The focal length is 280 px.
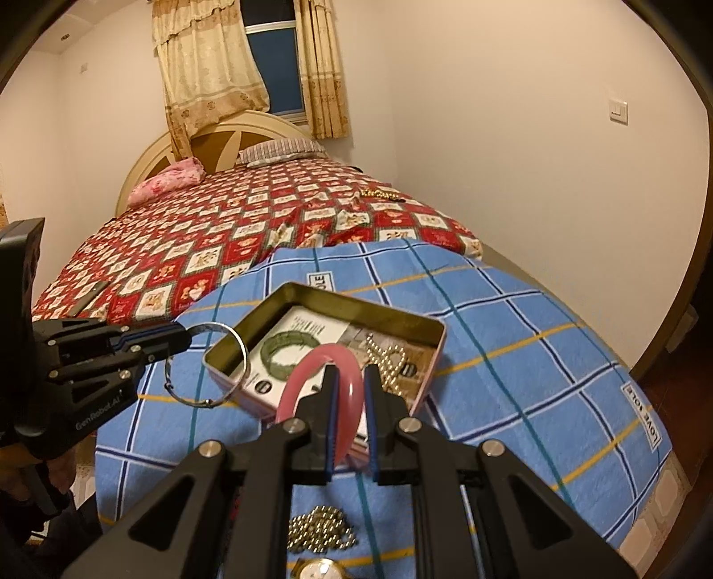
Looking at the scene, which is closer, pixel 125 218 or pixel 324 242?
pixel 324 242

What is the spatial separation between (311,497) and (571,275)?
1.31 meters

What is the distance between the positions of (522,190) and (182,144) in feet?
7.66

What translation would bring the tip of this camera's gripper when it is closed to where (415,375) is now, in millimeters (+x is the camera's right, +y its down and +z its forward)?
(66, 33, 126)

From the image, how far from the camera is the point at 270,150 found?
1.70m

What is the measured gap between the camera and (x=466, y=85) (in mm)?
1077

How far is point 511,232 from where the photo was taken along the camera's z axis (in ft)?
4.03

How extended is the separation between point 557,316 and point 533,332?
0.189 ft

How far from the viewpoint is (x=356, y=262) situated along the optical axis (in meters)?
0.42

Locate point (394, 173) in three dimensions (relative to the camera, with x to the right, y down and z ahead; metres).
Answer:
(0.434, -1.225, 2.320)

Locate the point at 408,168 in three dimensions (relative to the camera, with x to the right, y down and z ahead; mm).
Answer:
(509, -1136, 2050)

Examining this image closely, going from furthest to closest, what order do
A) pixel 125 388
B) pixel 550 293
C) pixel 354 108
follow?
pixel 354 108 > pixel 550 293 > pixel 125 388

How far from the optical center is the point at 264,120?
5.729ft

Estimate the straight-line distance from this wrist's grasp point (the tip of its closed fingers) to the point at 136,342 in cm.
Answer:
13.8

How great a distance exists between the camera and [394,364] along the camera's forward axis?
26.9cm

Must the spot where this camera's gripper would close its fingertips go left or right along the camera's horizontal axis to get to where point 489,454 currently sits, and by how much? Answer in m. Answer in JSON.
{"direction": "right", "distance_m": 0.039}

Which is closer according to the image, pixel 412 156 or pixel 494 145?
pixel 494 145

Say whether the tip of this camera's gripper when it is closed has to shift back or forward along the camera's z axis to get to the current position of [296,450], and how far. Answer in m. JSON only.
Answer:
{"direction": "back", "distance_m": 0.057}

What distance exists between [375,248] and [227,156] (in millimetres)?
2029

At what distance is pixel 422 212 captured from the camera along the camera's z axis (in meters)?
0.65

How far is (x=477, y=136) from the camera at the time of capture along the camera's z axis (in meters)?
1.20

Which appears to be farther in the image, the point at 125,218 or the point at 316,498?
the point at 125,218

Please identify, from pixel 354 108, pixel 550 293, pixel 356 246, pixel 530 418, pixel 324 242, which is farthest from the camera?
pixel 354 108

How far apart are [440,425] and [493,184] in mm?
1465

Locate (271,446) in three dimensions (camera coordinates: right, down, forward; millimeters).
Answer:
(-22, 40, 68)

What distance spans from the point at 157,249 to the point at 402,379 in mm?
752

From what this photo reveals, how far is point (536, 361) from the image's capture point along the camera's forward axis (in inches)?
9.26
